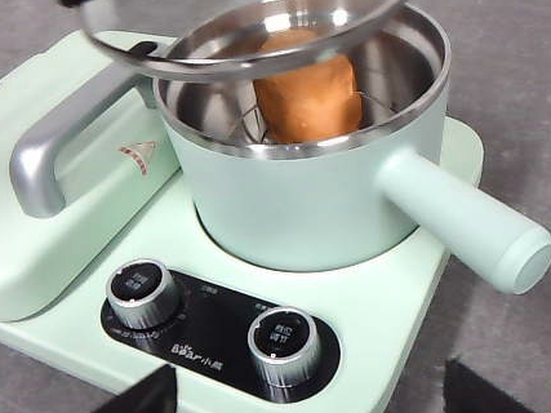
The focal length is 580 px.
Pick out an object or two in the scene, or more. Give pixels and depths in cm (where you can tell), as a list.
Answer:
- glass lid (260, 12)
- potato (309, 101): 30.3 cm

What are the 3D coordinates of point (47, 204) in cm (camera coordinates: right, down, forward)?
(-12.5, -0.1, 32.8)

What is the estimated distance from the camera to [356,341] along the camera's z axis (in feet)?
0.926

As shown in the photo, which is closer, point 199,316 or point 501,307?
point 199,316

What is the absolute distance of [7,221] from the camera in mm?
335

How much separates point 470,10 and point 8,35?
53.9cm

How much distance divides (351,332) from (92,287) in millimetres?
151

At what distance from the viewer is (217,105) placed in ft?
1.184

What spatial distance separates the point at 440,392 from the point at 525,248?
0.408 feet

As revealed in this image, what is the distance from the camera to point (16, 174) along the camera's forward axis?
0.322 m

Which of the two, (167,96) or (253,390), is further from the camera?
(167,96)

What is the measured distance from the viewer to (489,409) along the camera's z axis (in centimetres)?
9.3

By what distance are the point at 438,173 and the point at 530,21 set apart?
0.409m

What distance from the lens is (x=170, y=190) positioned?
38.5 cm

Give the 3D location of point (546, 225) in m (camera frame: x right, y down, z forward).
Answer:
(0.186, 0.013, 0.390)

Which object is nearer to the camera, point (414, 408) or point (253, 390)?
point (253, 390)

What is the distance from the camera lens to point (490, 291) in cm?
35.8

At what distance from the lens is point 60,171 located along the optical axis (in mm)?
349
